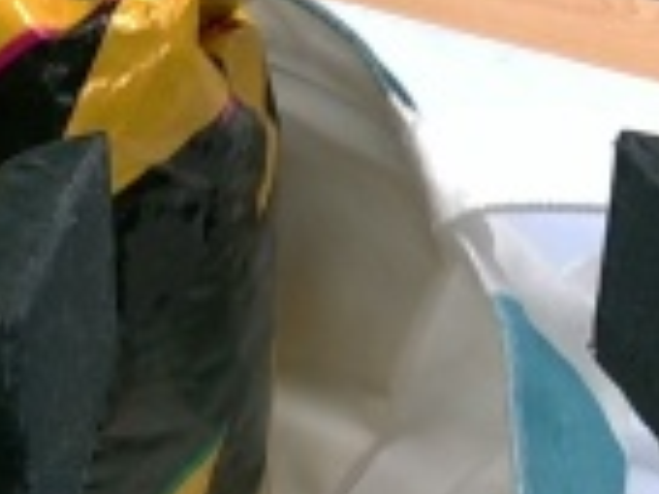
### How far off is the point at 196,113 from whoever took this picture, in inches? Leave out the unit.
6

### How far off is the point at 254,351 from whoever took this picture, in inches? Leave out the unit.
8

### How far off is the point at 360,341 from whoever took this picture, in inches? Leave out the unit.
11

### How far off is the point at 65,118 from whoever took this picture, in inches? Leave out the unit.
6

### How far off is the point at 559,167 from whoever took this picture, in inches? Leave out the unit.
15

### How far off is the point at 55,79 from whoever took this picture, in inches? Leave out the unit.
6

